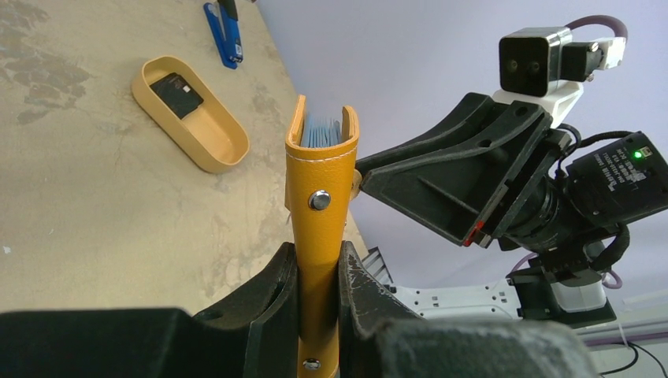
- is the point at (x=263, y=101) behind the point at (x=297, y=67) depth-wise
Write 1 for yes and 0 for no.
- 0
- How far off is the point at (x=202, y=276) from the point at (x=64, y=295)? Roughly is fine.
- 16 cm
- Work out how far the point at (x=64, y=295) is from the camera's viewpoint. Roughly is fine.
- 34 cm
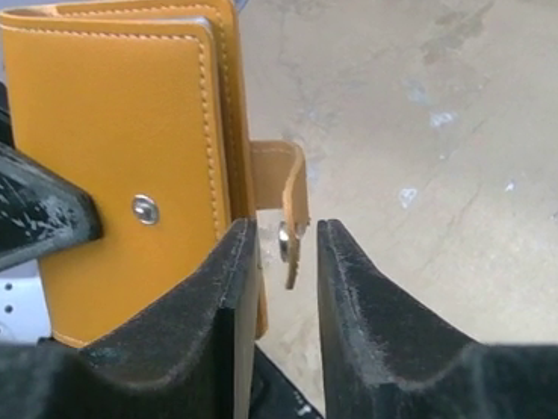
- is the point at (x=534, y=23) behind the point at (x=289, y=59) depth-wise
Write 1 for yes and 0 for no.
- 0
- How far off is the point at (x=289, y=59) from the point at (x=427, y=204)? Roughly is fine.
- 24 cm
- Work out how far the point at (x=427, y=204) is from the camera's viewpoint. Roughly is fine.
- 52 cm
